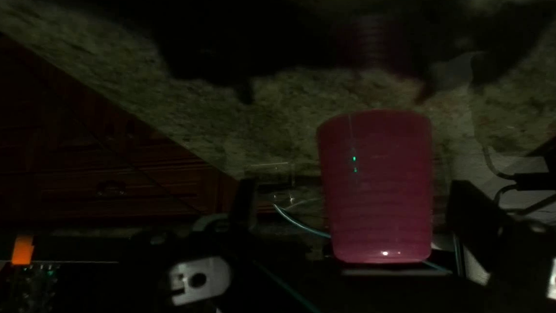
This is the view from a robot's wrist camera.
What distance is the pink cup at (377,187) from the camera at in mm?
201 mm
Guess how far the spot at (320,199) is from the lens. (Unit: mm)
461 mm
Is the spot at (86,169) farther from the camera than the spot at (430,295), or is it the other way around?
The spot at (86,169)
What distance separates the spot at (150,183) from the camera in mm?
1075 mm
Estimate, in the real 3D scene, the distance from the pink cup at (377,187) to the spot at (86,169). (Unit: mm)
1174 mm
